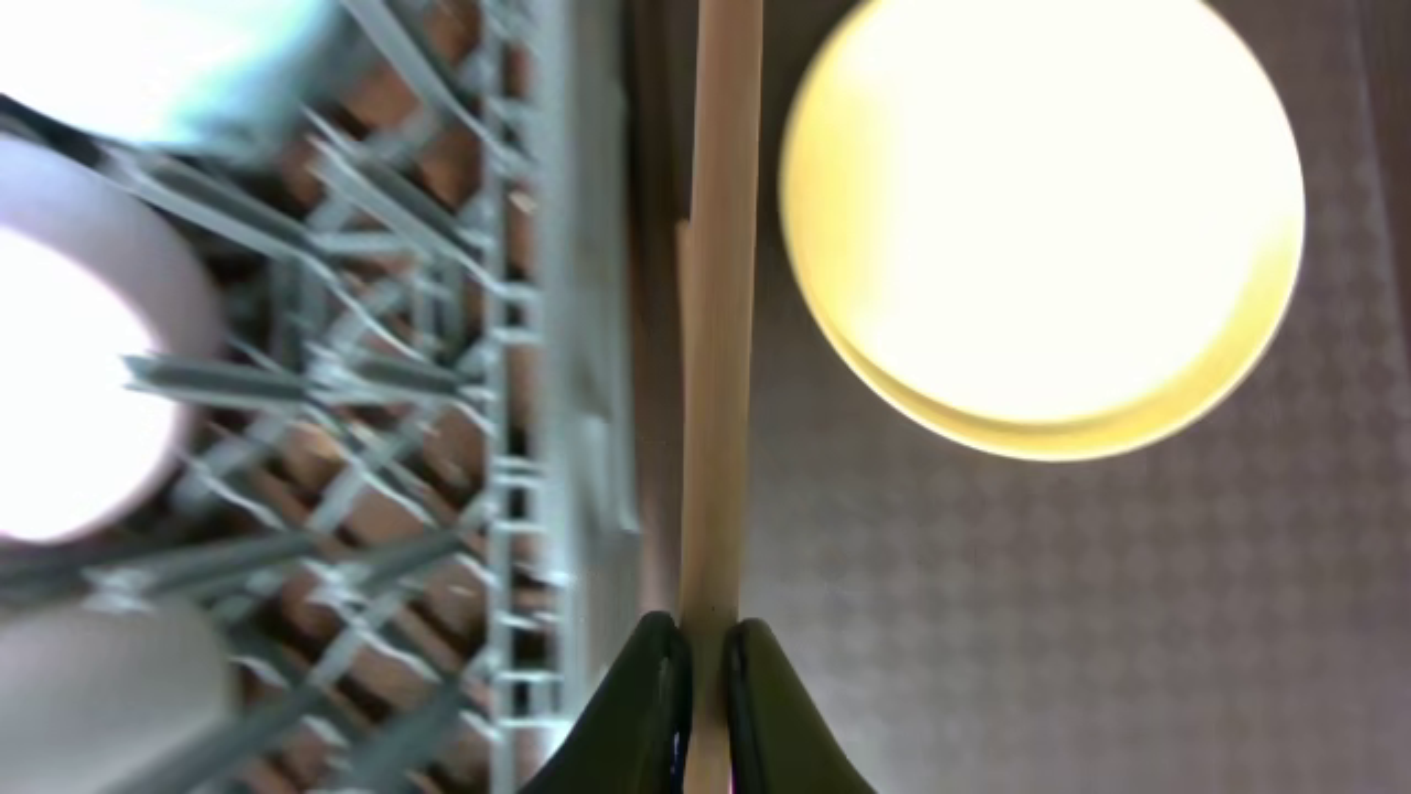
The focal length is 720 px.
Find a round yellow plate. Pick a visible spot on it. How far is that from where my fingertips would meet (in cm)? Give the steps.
Where the fingertips would meet: pixel (704, 651), depth: about 9.5 cm
Round yellow plate: pixel (1041, 179), depth: about 27.4 cm
Ahead = object depth - fingertip depth = 27.4 - 9.5 = 17.9 cm
Right of the fingertips: about 12.8 cm
Down from the fingertips: about -11.8 cm
Total distance = sqrt(ahead^2 + right^2 + down^2) = sqrt(17.9^2 + 12.8^2 + (-11.8)^2) = 25.0 cm
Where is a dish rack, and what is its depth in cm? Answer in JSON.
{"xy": [404, 477], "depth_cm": 25.5}
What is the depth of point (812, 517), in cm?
26.5
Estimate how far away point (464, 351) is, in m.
0.254
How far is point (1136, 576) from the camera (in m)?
0.265
